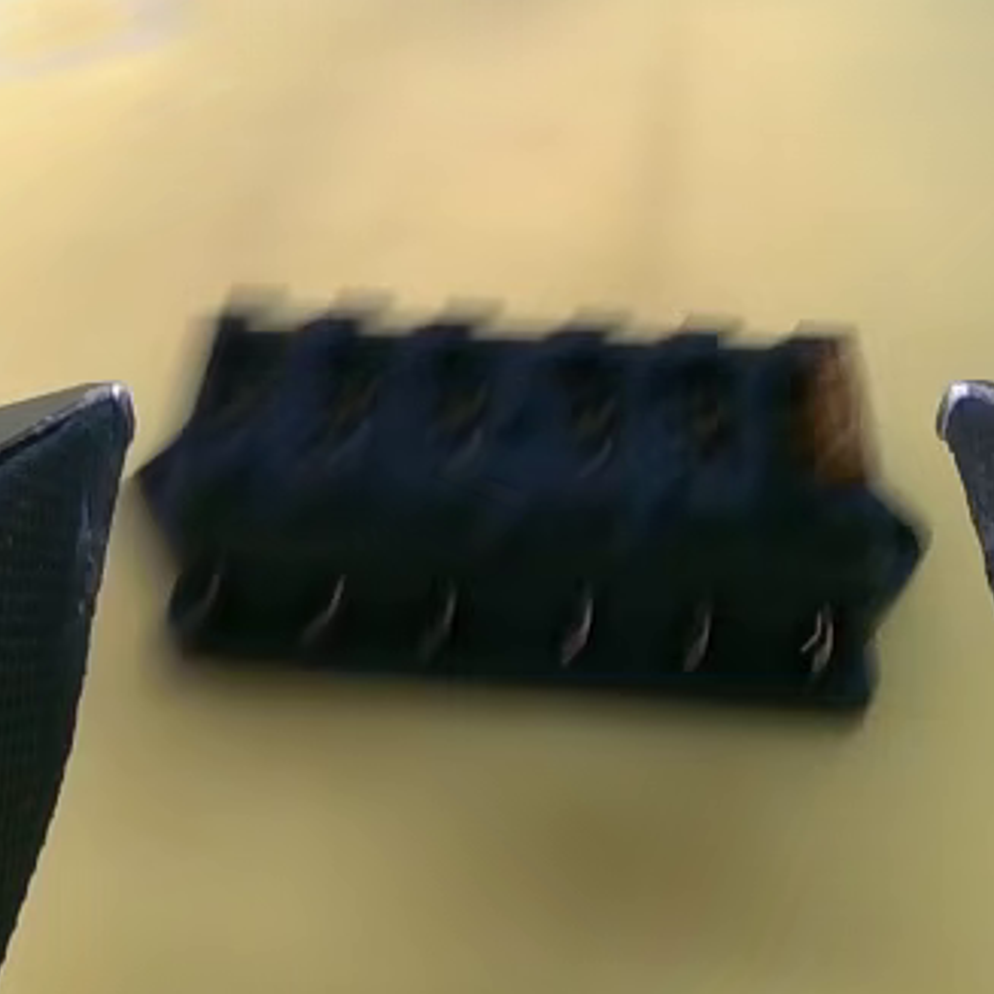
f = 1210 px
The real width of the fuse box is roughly 4.8 cm.
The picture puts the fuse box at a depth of 15.0 cm.
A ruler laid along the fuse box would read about 10.1 cm.
